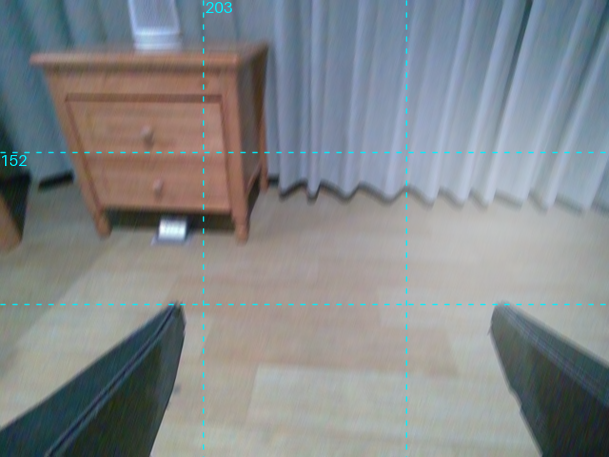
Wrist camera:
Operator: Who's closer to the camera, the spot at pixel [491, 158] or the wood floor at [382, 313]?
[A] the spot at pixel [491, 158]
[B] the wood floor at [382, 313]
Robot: B
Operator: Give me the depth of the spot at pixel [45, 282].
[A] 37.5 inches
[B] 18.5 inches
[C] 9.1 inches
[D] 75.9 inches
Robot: A
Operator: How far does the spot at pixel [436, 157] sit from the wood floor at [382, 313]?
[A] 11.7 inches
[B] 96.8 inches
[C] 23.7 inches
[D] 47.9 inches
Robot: C
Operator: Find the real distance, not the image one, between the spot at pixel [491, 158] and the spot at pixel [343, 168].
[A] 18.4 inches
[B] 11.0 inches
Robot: A
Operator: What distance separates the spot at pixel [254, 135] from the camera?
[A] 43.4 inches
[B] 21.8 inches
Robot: A
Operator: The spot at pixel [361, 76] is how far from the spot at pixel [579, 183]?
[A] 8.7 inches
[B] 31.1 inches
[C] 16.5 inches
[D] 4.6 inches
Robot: B
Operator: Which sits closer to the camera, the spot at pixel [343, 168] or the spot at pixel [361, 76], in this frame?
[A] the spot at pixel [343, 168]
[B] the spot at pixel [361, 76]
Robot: B
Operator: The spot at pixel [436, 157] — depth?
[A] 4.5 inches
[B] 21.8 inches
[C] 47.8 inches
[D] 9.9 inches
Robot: C
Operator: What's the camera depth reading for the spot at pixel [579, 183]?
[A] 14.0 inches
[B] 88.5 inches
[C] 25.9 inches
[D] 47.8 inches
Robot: D
